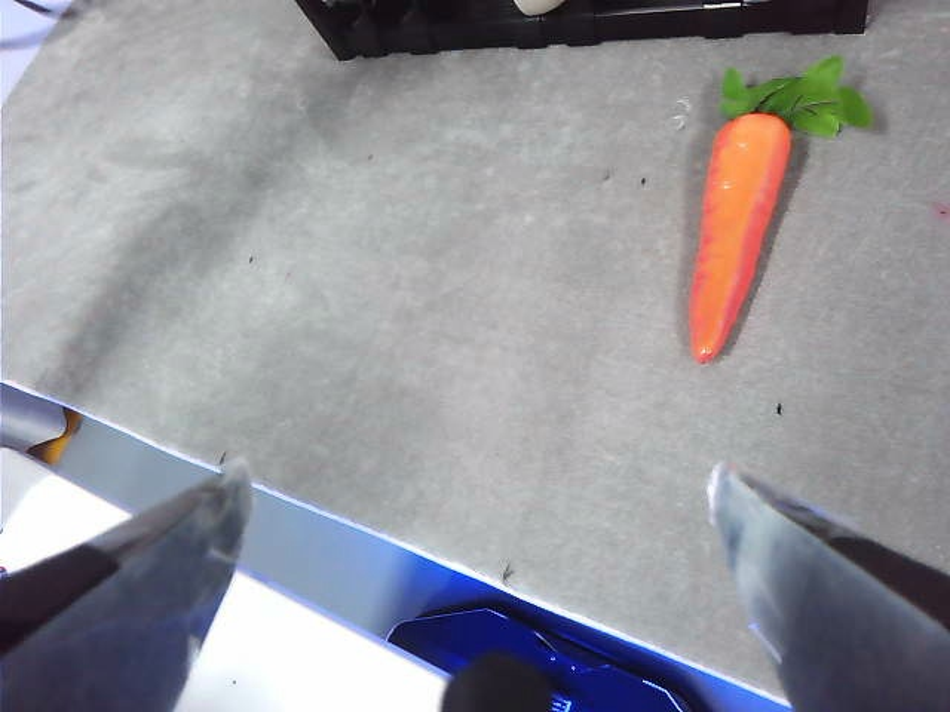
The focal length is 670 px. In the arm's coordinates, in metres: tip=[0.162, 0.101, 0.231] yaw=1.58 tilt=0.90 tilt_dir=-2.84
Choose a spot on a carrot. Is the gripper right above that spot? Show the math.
Carrot: at (809, 103)
Spot straight below the gripper: (641, 613)
Gap right in the picture ≈ 0.122 m
Gap up in the picture ≈ 0.256 m
Picture right, in the arm's axes = (cos(yaw), sin(yaw)) = (cos(1.58), sin(1.58)) = (-0.009, 1.000)
Picture up, in the arm's axes = (-sin(yaw), cos(yaw)) = (-1.000, -0.009)
Move = gap right * picture right + gap up * picture up = 0.122 * (-0.009, 1.000) + 0.256 * (-1.000, -0.009) = (-0.257, 0.120) m
Goal = tip + move = (0.162, 0.101) + (-0.257, 0.120) = (-0.095, 0.221) m
Distance to move = sqrt((-0.257)^2 + 0.120^2) = 0.284 m
Lined up (within 0.02 m)? 0.284 >= 0.02, so no
